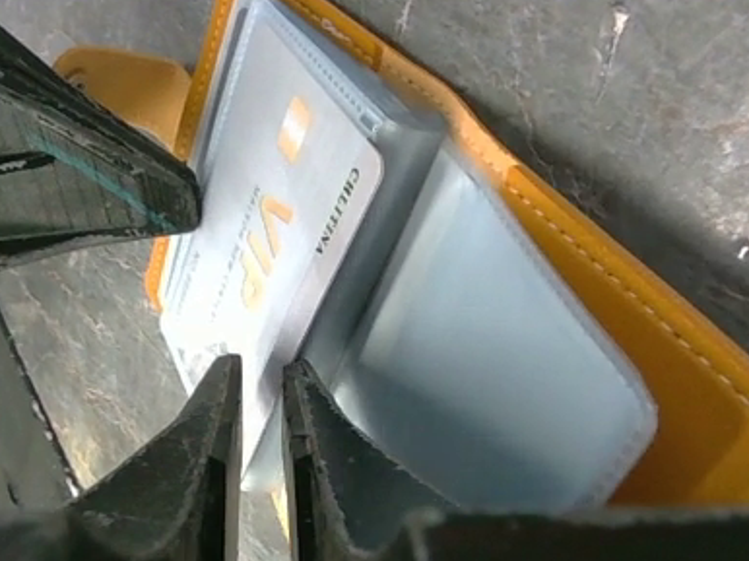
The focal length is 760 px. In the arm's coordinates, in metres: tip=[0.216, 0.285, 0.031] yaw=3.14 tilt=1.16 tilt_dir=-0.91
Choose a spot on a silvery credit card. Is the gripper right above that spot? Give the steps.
Silvery credit card: pixel (288, 164)
Spot straight below the gripper: (343, 361)
Gap right in the image ≈ 0.004 m
Gap up in the image ≈ 0.041 m
Image right, in the arm's axes = (cos(yaw), sin(yaw)) = (cos(3.14), sin(3.14)) = (-1.000, 0.002)
Image up, in the arm's axes = (-sin(yaw), cos(yaw)) = (-0.002, -1.000)
Move = gap right × image right + gap up × image up = 0.004 × (-1.000, 0.002) + 0.041 × (-0.002, -1.000) = (-0.004, -0.041) m
Goal = tip + move = (0.216, 0.285) + (-0.004, -0.041) = (0.212, 0.244) m
Distance to move = √((-0.004)² + (-0.041)²) = 0.041 m
Lined up (within 0.02 m)? 0.041 ≥ 0.02, so no
